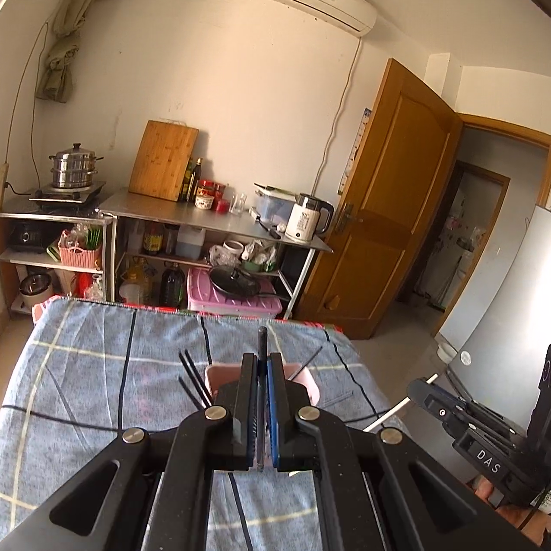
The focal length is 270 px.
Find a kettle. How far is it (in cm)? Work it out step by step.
Pixel: (306, 214)
Edges: (302, 242), (317, 198)
Size in pixels = √((317 − 302)² + (242 − 198)²) = 46 px
Physical size ≈ 23.8 cm
Distance = focal length × physical size ÷ size in pixels = 270 × 23.8 ÷ 46 = 139.7 cm
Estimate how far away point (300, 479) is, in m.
0.339
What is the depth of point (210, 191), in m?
1.449
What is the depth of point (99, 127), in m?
1.101
